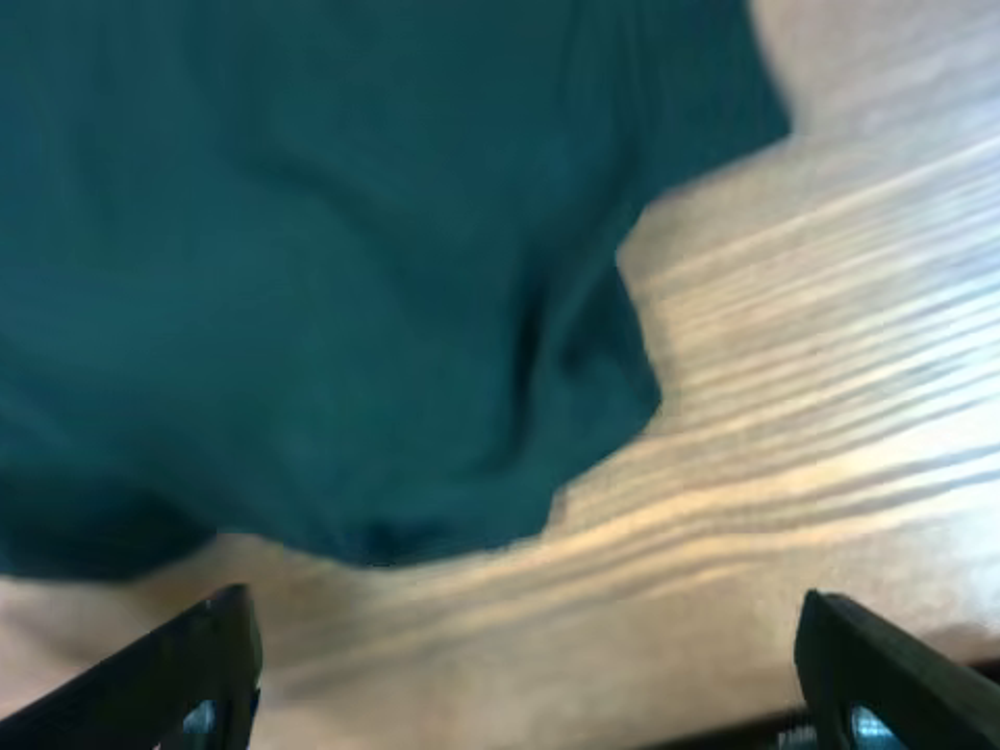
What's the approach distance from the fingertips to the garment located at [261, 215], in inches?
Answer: The remaining forward travel before the fingers are even with the garment located at [261, 215] is 9.9 in.
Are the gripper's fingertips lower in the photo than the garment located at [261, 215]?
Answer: Yes.
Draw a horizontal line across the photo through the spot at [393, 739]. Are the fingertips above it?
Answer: Yes.
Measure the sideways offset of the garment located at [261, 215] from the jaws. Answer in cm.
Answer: The left/right displacement of the garment located at [261, 215] relative to the tool tip is 13.7 cm left.
